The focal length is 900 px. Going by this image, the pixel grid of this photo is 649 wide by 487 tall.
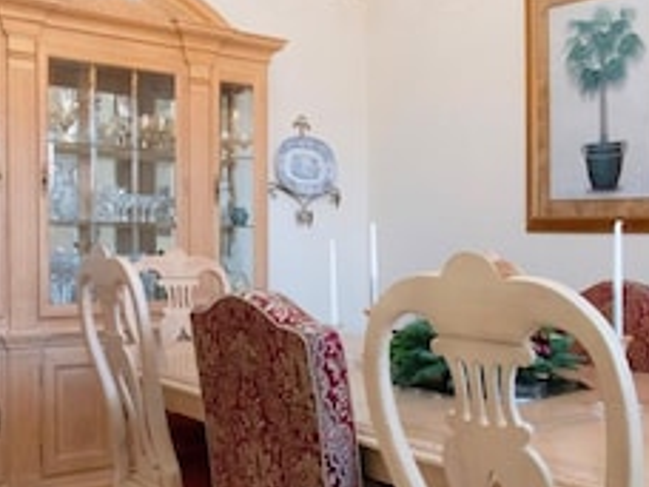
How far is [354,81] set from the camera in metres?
4.96

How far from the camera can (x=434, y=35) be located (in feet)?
14.9

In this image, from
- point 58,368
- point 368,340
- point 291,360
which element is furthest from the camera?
point 58,368

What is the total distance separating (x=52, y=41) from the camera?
3.71m

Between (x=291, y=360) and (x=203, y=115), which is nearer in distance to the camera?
(x=291, y=360)

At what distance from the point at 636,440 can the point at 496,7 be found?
3.47 m

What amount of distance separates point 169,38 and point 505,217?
170 cm

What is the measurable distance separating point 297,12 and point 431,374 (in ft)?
10.4

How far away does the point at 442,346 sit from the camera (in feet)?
4.02

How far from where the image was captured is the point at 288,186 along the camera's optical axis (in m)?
4.67

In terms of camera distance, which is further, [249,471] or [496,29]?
[496,29]

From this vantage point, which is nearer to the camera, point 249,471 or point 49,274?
point 249,471

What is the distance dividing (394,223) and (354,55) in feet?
3.15

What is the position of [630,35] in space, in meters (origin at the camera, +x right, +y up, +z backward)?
(1.25, 0.84, -3.59)

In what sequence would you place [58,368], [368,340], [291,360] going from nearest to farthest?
[368,340]
[291,360]
[58,368]

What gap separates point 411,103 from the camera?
15.4ft

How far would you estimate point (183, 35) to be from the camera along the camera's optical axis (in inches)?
158

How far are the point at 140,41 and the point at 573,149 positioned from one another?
6.23ft

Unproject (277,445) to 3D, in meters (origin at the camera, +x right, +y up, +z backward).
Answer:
(-0.08, -0.38, -1.68)

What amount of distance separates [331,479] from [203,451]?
1045mm

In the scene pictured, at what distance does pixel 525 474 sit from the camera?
1173 mm

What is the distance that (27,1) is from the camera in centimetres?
357

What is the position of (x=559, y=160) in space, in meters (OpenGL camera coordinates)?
(1.03, 0.36, -3.87)
